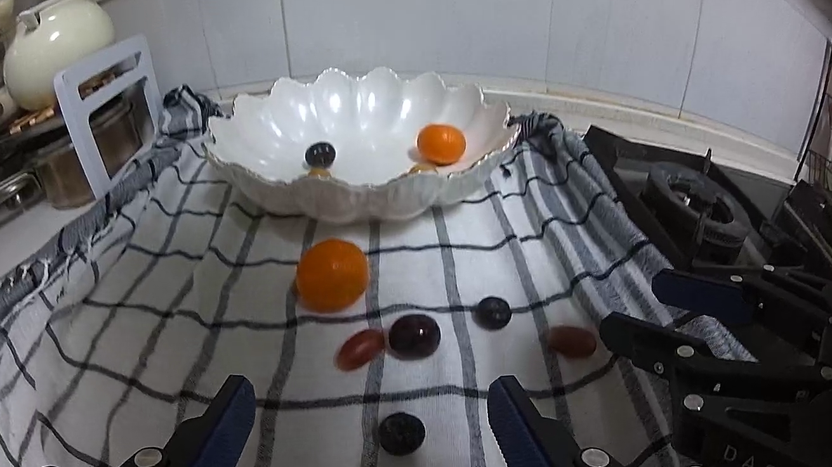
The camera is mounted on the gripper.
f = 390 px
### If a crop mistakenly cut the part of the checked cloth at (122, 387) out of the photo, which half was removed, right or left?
left

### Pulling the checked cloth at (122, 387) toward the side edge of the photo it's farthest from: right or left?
right

